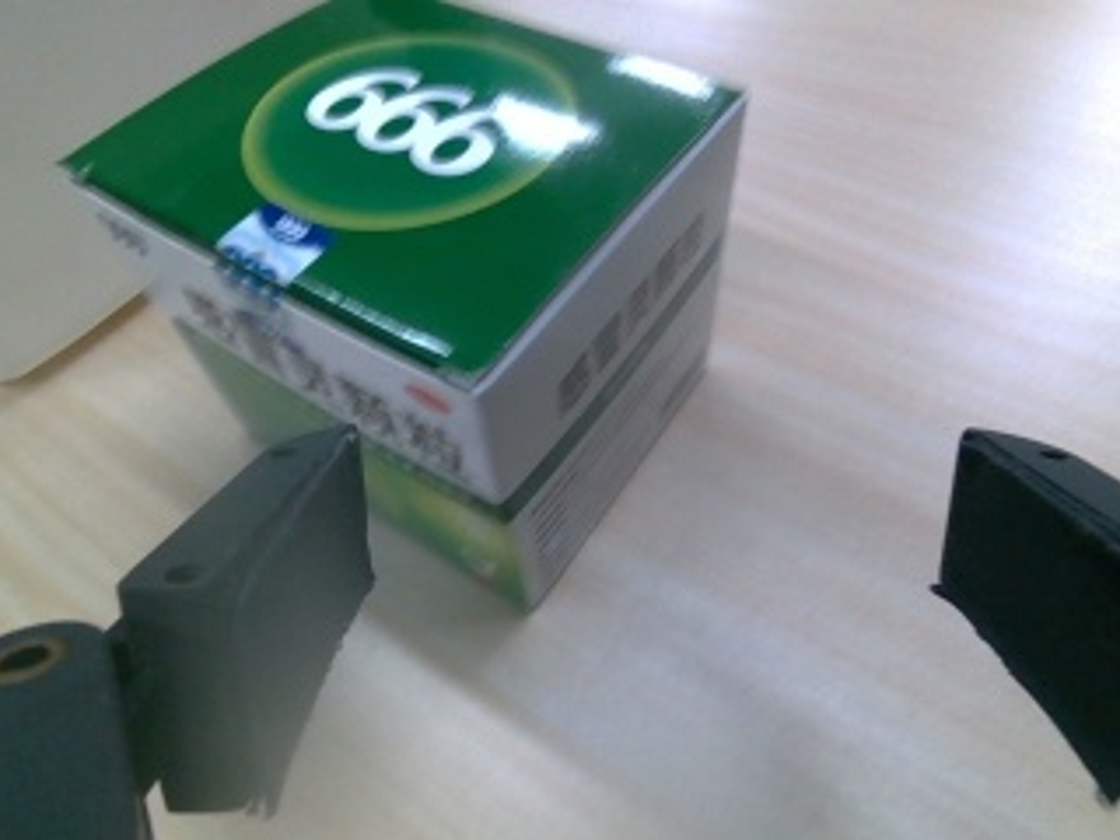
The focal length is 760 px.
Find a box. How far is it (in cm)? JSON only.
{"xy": [432, 264], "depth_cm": 10.5}
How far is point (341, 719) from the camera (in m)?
0.142
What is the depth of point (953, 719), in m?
0.139
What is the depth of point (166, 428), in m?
0.183
